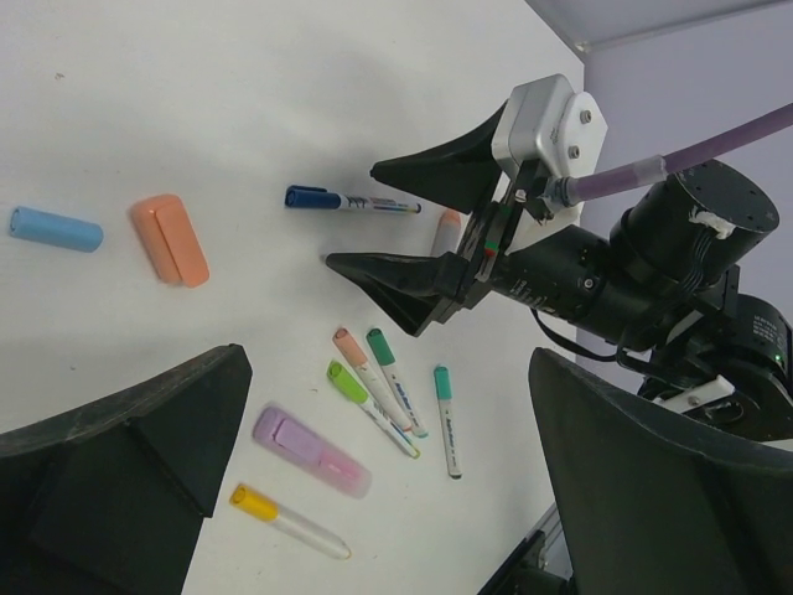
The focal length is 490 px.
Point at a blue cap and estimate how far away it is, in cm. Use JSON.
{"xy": [56, 229], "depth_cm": 19.7}
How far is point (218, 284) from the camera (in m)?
0.269
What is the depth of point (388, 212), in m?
0.385
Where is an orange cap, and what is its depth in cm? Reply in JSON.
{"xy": [172, 241], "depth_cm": 22.9}
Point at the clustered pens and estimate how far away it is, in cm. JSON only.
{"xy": [394, 387], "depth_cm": 40.2}
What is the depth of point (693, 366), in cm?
26.2
